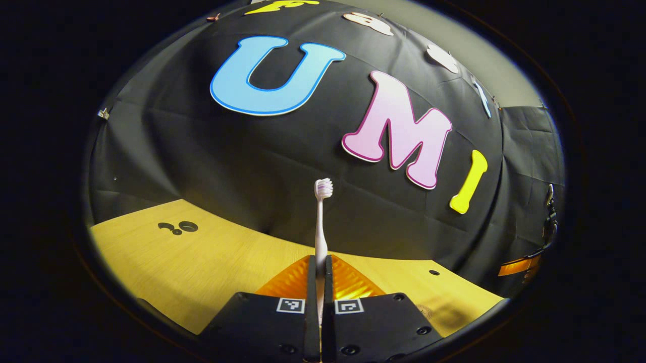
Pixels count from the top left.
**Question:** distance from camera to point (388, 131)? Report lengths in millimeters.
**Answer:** 356 millimeters

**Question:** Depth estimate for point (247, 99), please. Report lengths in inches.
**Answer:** 10.9 inches

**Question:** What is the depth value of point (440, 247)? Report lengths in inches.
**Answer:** 20.2 inches

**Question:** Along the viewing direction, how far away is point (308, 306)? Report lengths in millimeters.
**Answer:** 62 millimeters

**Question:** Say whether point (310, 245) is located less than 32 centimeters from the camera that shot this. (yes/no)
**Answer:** no

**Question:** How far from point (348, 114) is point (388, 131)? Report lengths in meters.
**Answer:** 0.112 meters

